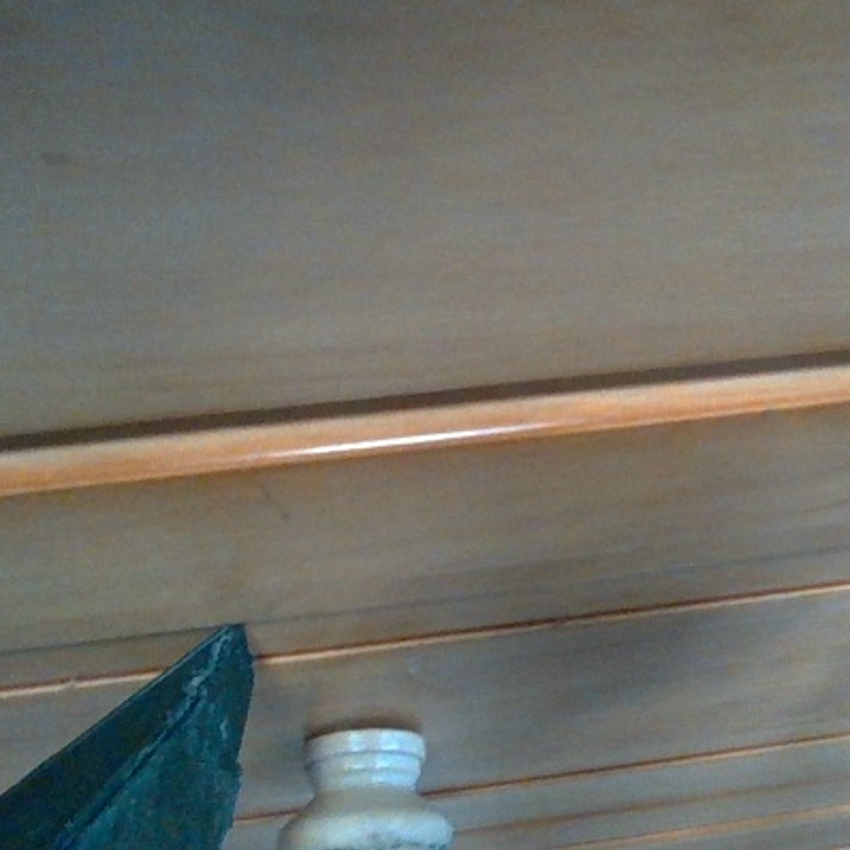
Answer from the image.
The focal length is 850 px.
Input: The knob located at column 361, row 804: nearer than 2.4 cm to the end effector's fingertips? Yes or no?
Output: no
